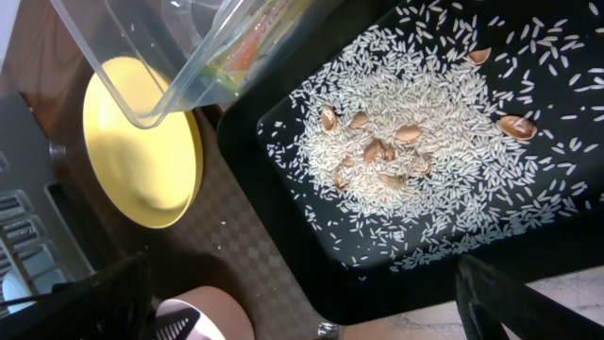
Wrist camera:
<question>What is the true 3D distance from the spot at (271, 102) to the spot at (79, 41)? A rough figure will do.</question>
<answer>About 13 centimeters.</answer>
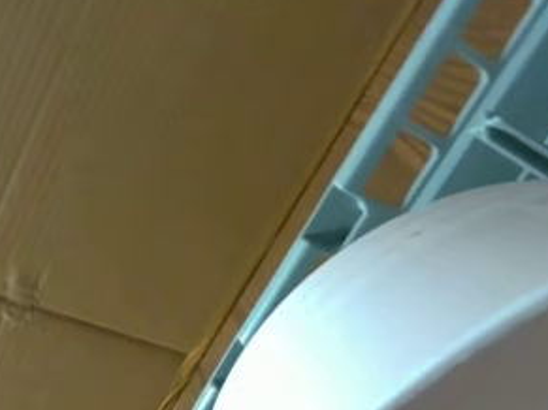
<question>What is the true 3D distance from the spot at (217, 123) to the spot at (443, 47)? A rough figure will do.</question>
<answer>About 23 centimeters.</answer>
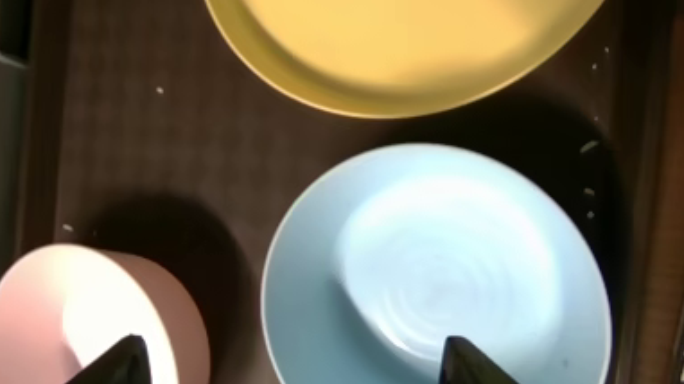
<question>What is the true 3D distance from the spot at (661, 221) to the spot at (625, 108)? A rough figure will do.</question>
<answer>About 4 centimeters.</answer>
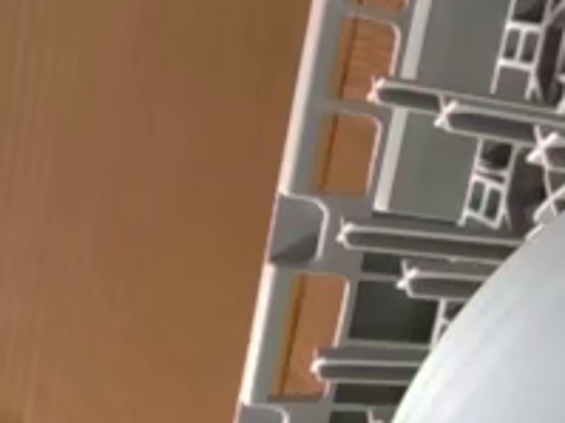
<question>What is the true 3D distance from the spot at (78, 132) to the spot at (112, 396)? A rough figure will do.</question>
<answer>About 18 centimeters.</answer>
